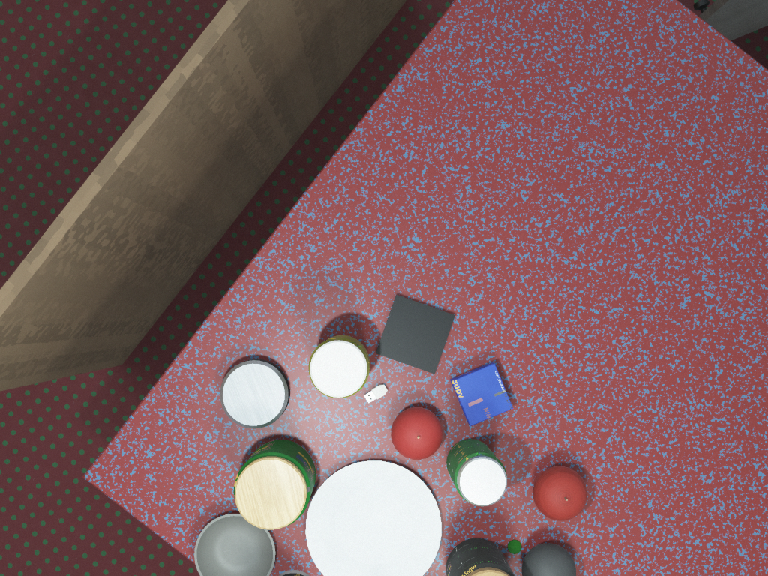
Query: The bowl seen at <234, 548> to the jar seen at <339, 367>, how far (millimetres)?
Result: about 301mm
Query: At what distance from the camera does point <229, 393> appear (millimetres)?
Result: about 1161mm
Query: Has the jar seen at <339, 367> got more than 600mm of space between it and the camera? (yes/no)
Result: yes
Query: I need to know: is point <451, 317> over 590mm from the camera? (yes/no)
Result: yes
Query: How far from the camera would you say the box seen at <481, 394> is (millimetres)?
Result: about 1170mm
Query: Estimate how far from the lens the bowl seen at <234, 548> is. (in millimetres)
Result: about 1187mm
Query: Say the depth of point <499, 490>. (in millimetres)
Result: about 1057mm
